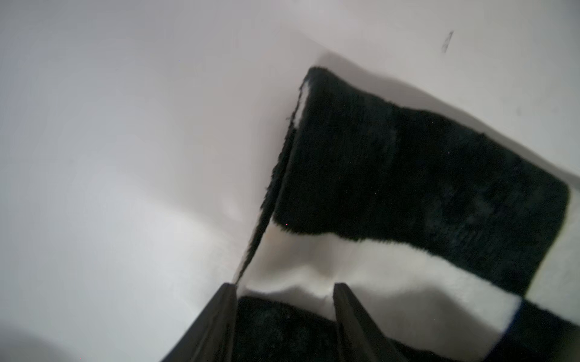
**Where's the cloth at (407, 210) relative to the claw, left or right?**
right

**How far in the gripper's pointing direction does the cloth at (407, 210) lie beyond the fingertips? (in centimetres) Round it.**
3 centimetres

